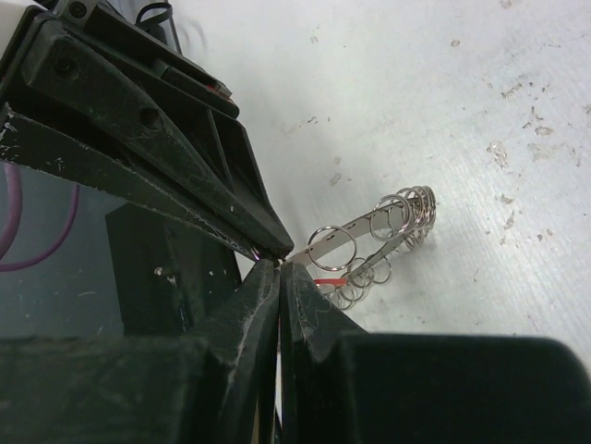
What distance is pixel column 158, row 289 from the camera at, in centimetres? 38.1 centimetres
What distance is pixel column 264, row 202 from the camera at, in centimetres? 19.2 centimetres
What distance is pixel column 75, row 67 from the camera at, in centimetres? 13.9 centimetres
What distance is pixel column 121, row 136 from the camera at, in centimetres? 15.4 centimetres
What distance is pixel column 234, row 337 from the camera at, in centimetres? 7.7 centimetres
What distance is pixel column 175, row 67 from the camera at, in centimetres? 18.4 centimetres
